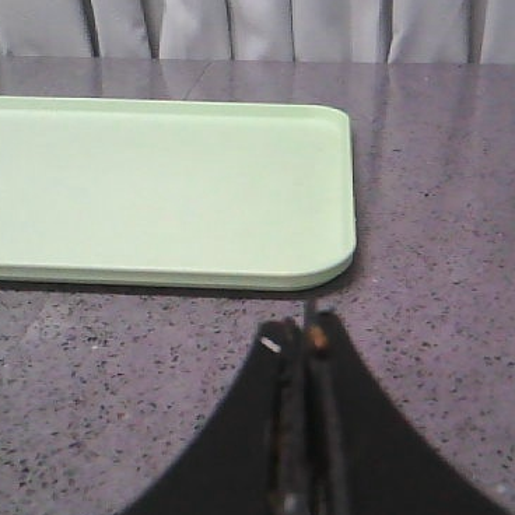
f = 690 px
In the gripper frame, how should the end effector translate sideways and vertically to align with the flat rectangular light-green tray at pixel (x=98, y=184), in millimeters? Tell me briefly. Move 120 mm left and 77 mm down.
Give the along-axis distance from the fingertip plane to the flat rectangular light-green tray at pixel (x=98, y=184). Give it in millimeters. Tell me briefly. Something like 294 mm.
